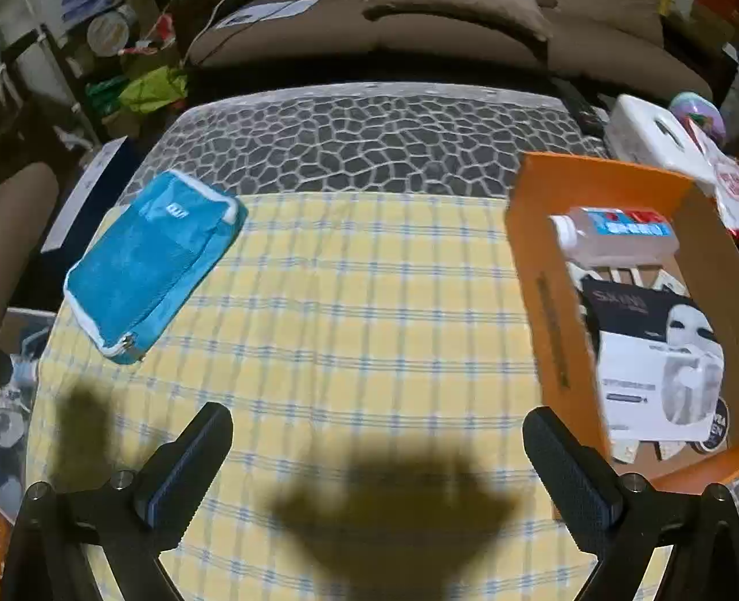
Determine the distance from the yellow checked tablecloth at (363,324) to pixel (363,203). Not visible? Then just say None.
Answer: 0.141 metres.
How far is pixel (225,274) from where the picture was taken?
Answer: 0.338 metres.
